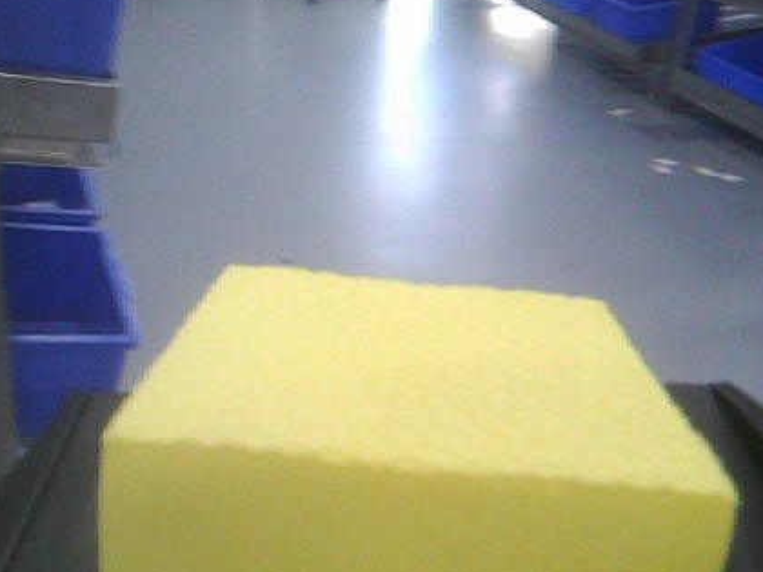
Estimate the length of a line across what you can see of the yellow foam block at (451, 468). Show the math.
True size: about 5.2 cm
Edges: (104, 468), (720, 468)
Apparent size = 720 - 104 = 616 px
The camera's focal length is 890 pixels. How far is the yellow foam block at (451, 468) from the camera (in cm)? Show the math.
Distance from the camera = focal length * true size / apparent size = 890 * 5.2 / 616 = 7.5 cm
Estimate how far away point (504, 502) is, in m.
0.07
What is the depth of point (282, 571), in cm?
7.6
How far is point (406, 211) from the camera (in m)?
3.04
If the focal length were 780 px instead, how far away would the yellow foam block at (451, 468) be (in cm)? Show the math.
Distance from the camera = focal length * true size / apparent size = 780 * 5.2 / 616 = 6.6 cm
